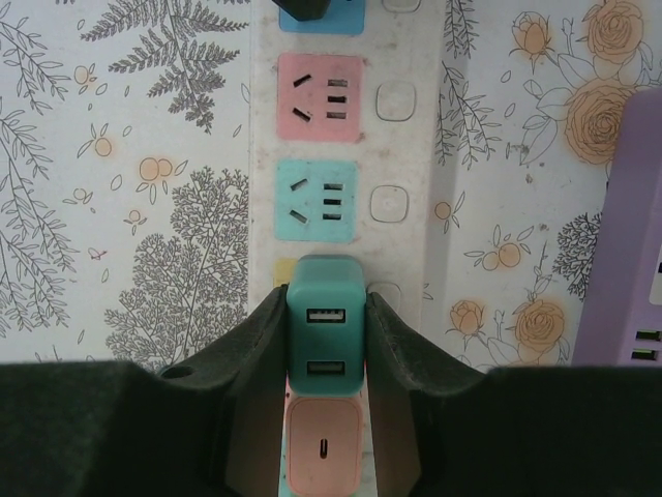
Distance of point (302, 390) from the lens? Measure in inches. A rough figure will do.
5 inches.
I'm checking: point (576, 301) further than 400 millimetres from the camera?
Nope.
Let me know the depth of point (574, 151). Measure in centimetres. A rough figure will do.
20 centimetres.
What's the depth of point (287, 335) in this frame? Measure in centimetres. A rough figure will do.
10 centimetres.
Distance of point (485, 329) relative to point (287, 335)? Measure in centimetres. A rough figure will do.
15 centimetres.
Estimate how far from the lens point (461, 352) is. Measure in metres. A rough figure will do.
0.22 metres.
